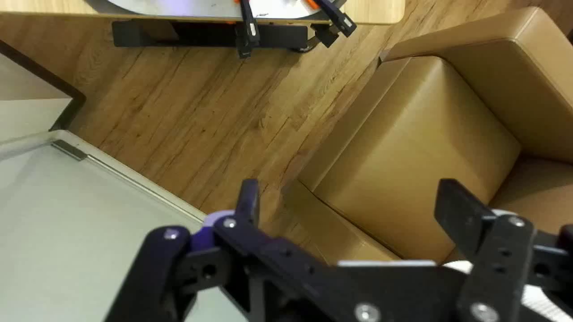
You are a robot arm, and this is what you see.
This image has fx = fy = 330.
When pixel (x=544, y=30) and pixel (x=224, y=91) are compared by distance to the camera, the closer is pixel (x=544, y=30).
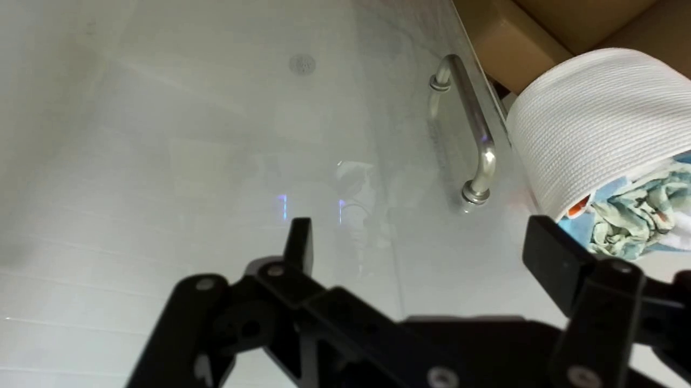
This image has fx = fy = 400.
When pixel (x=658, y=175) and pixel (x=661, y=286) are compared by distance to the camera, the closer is pixel (x=661, y=286).
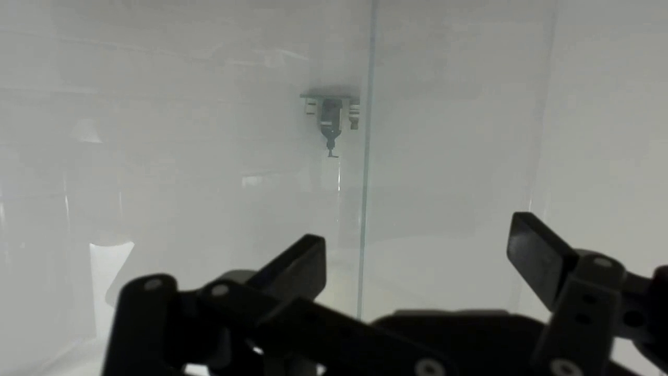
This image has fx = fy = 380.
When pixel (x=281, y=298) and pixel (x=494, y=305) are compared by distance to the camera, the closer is pixel (x=281, y=298).
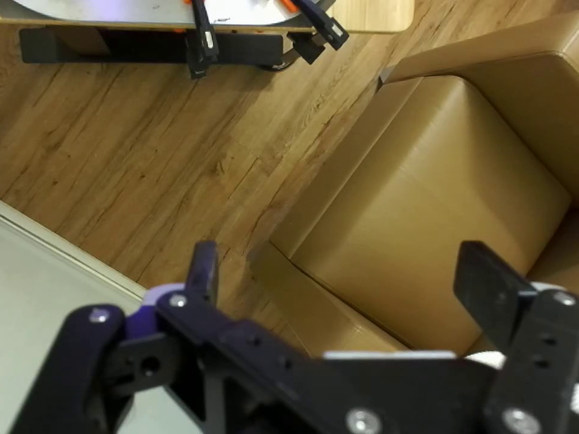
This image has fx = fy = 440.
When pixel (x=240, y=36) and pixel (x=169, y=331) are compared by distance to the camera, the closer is pixel (x=169, y=331).
